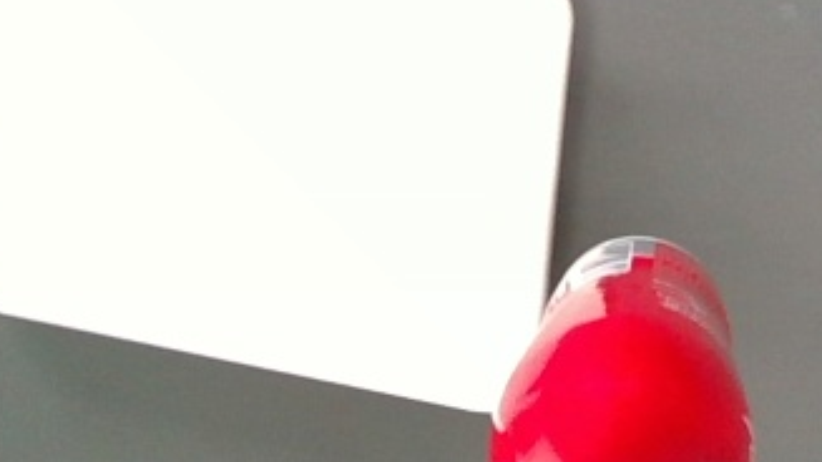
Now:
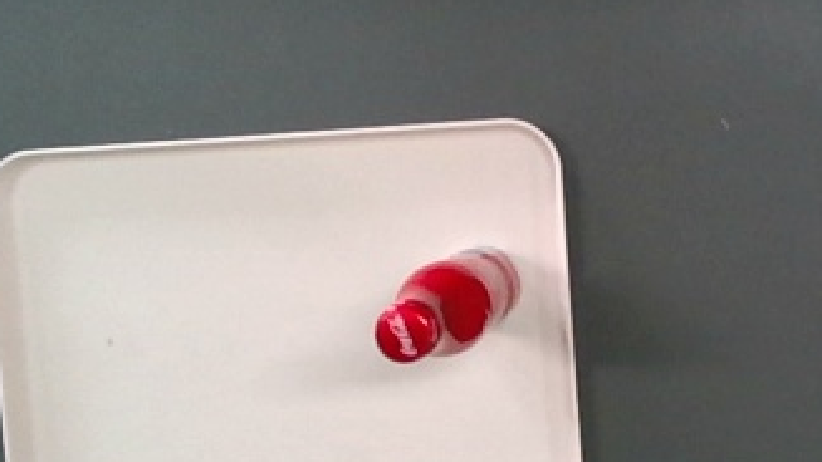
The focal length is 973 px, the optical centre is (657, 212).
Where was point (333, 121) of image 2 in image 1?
out of view
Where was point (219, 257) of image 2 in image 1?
[165, 40]
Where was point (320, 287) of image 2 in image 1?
[273, 100]
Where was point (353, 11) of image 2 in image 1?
out of view
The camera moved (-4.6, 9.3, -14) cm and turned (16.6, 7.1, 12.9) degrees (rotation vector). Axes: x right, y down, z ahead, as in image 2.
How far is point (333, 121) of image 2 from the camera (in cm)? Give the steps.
Match in image 1: out of view, so can't triangulate
Depth: about 62.8 cm
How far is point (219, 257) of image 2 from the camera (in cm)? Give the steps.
Match in image 1: (165, 40)
Lens distortion: small
Without the rotation = (165, 40) rotated by (-16.6, -7.1, -12.9) degrees = (2, 459)
Shift in x = 2 - 219 = -217 px
Pixels from centre = 2 - 657 = -655 px
Depth = (focal length * move right - pixels from centre * move ahead) / shift = (973 * (-4.6) - (-655) * (-14)) / (-217) = (-4475.8 - 9170) / (-217) = -13645.8 / (-217) = 62.9 cm
